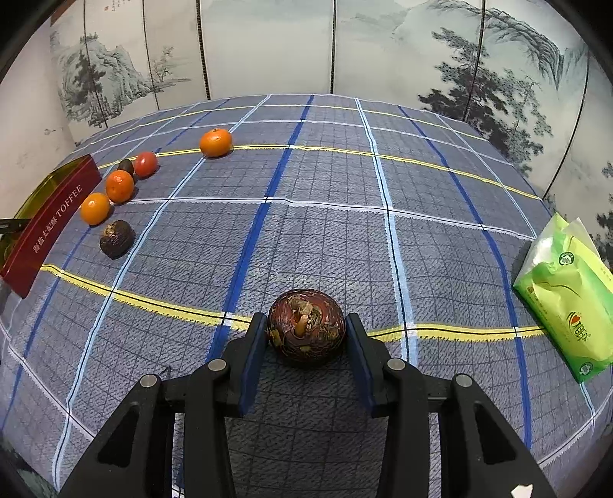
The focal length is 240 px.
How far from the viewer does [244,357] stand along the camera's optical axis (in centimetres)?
7.9

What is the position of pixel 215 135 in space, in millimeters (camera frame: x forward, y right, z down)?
(234, -104, -146)

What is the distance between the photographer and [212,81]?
0.684m

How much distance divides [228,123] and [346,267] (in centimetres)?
33.6

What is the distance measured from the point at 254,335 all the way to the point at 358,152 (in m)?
0.245

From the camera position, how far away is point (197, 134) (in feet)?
1.035

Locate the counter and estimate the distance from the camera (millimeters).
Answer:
[441,184], 222 millimeters

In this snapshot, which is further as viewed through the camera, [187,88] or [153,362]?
[187,88]

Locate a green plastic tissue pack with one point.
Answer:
[567,303]

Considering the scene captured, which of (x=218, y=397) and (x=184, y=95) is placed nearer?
(x=218, y=397)

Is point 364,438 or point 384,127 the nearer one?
point 364,438

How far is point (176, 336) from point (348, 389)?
102mm

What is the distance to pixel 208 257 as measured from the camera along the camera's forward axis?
157mm

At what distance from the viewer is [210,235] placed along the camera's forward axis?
0.171 metres

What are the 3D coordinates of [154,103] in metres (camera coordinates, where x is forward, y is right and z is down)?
(0.887, -0.830, -0.864)

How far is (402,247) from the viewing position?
163 mm

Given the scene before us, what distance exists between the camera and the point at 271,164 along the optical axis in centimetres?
23.6

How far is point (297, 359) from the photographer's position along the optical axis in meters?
0.103

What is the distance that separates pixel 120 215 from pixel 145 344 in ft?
0.532
